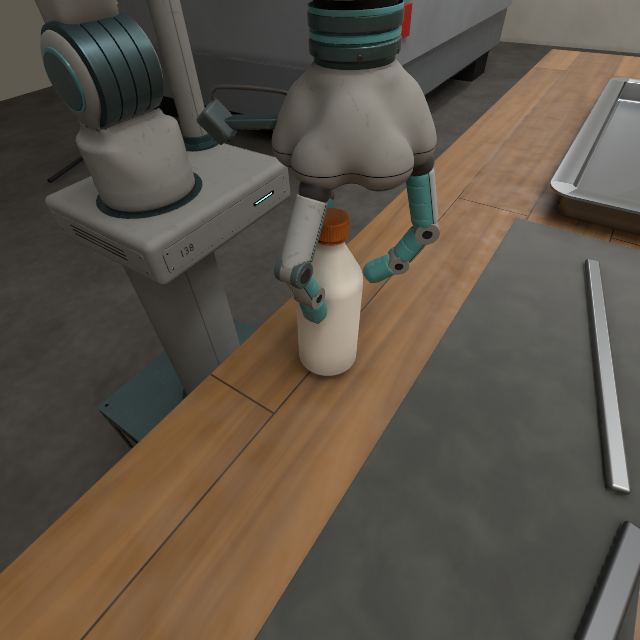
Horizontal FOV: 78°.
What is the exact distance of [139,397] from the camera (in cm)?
110.6

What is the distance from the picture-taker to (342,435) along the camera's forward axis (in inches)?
15.49

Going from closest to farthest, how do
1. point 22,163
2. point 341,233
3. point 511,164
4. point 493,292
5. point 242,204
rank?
point 341,233
point 493,292
point 242,204
point 511,164
point 22,163

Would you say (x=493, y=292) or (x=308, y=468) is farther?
(x=493, y=292)

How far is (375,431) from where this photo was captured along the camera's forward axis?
1.296 ft

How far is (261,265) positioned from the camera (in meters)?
1.988

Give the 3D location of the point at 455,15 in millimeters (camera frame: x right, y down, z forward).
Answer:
(948, -2130, 2771)

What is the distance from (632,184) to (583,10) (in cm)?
543.8

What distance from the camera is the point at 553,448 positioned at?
1.222 ft

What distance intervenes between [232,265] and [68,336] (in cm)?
78.4

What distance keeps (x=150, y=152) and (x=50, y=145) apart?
3.440 meters

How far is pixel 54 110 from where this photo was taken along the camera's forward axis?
3.797 m

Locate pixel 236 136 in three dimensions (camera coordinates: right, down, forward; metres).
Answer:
(-0.668, -1.467, 3.168)

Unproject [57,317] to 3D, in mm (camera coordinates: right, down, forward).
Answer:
(-1181, -11, 1782)

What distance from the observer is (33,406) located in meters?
1.456

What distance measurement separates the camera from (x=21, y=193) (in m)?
2.632

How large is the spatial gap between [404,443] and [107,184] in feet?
1.804

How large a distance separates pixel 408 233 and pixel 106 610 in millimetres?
387

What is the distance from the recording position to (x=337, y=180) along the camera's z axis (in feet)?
0.881

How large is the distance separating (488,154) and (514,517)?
728 millimetres

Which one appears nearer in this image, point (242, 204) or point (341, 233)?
point (341, 233)

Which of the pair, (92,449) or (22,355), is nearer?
(92,449)

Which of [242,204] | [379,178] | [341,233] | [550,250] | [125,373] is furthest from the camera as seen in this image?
[125,373]
